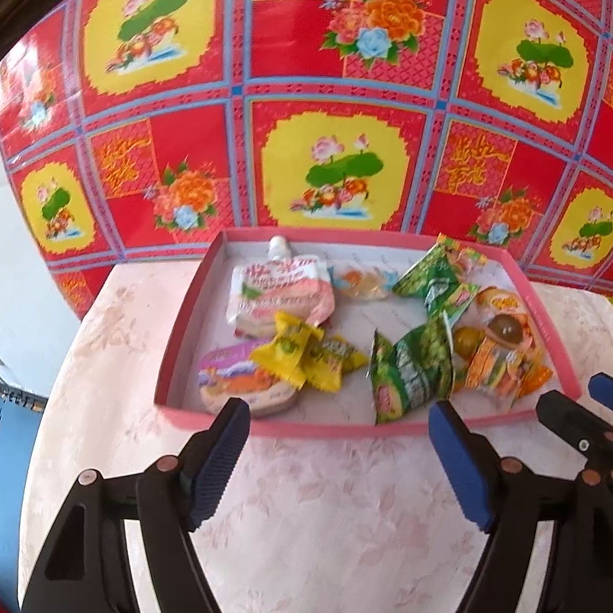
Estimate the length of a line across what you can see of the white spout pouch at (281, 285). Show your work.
Real span ≈ 6.9 cm
Endpoints: (228, 299), (327, 273)
Span in pixels = √((327 - 228)² + (299 - 273)²) = 102 px
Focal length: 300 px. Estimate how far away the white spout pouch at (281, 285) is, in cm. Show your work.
Depth = focal length × real span / span in pixels = 300 × 6.9 / 102 = 20.3 cm
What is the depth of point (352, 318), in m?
0.224
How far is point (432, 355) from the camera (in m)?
0.178
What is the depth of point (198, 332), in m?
0.197
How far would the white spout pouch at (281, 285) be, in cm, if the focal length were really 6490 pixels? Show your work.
Depth = focal length × real span / span in pixels = 6490 × 6.9 / 102 = 439.0 cm
